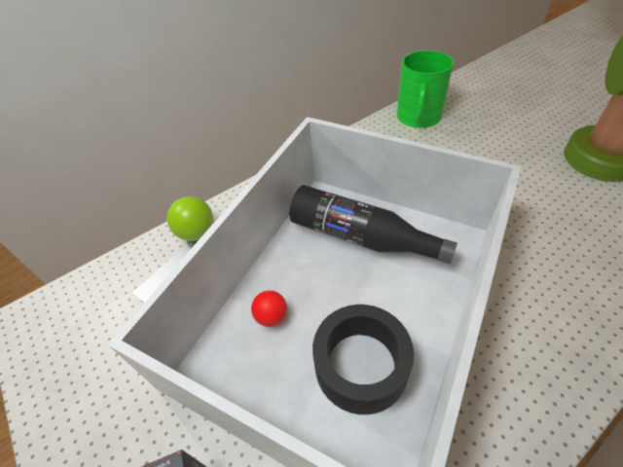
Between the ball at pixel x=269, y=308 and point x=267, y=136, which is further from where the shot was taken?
point x=267, y=136
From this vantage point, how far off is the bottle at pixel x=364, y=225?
0.515 metres
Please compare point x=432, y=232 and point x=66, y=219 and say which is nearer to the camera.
point x=432, y=232
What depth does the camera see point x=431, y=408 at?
0.410 metres
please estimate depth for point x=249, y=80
0.915 metres
